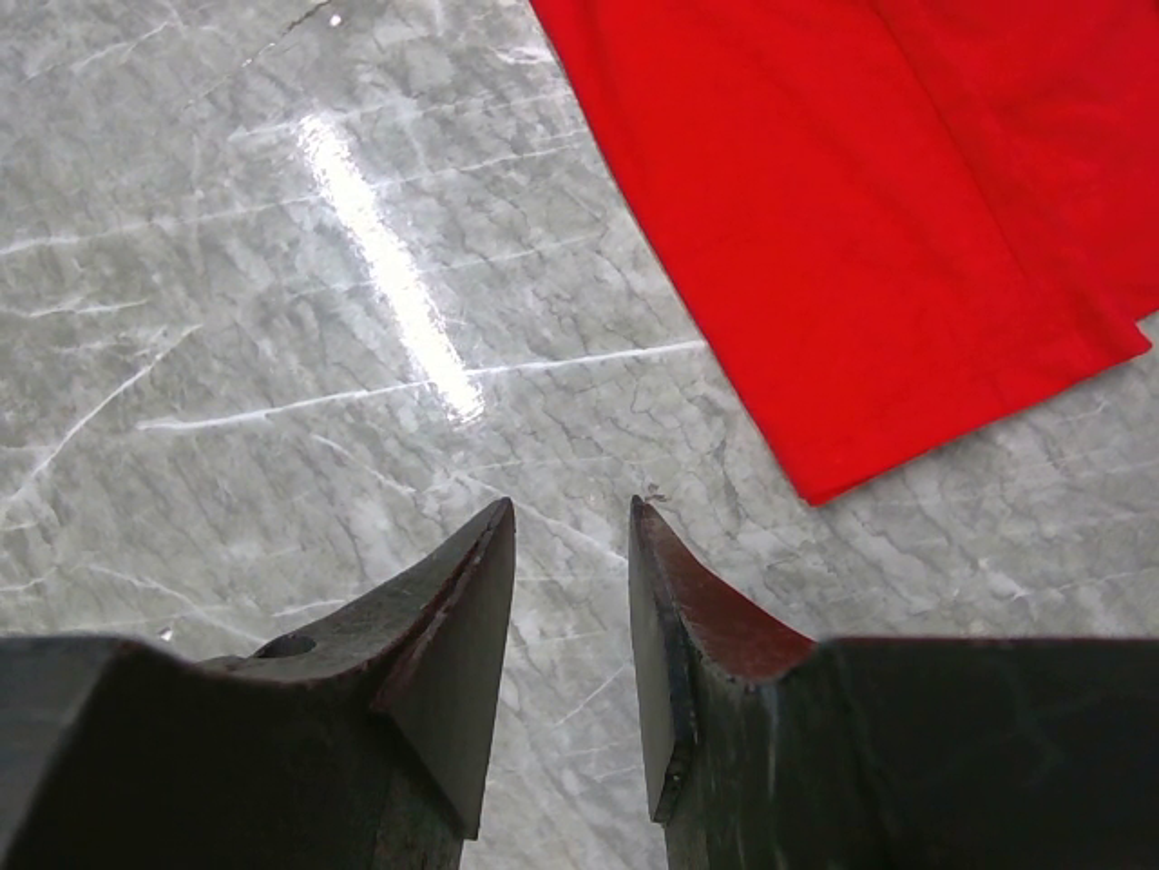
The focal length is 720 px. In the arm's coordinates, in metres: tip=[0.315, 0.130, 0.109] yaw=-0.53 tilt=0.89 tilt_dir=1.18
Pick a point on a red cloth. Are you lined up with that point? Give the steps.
Red cloth: at (895, 198)
Spot straight below the gripper: (630, 485)
Offset right in the image: about 0.086 m
Offset up in the image: about 0.093 m
Image right, in the arm's axes = (cos(yaw), sin(yaw)) = (cos(-0.53), sin(-0.53)) = (0.863, -0.506)
Image up, in the arm's axes = (-sin(yaw), cos(yaw)) = (0.506, 0.863)
Move = offset right * image right + offset up * image up = 0.086 * (0.863, -0.506) + 0.093 * (0.506, 0.863) = (0.121, 0.037) m
Target = tip + move = (0.315, 0.130) + (0.121, 0.037) = (0.436, 0.167) m
Length of the move = sqrt(0.121^2 + 0.037^2) = 0.127 m
Lined up (within 0.02 m)? 0.127 >= 0.02, so no
